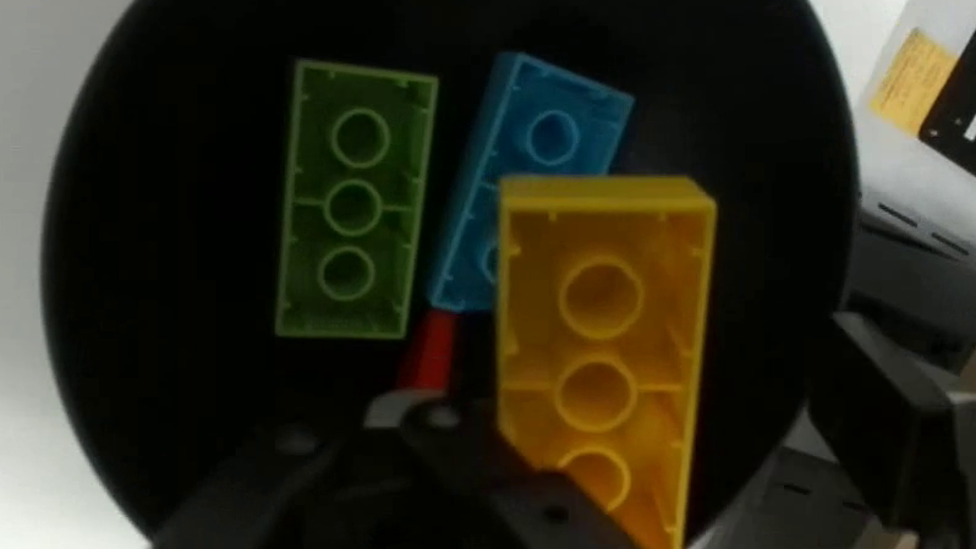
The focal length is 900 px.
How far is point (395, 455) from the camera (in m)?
0.121
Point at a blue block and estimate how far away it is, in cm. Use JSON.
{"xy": [553, 115], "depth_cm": 21.4}
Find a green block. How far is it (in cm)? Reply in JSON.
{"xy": [362, 109], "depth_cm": 19.9}
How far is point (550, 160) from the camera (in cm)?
21.6
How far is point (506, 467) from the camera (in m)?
0.109
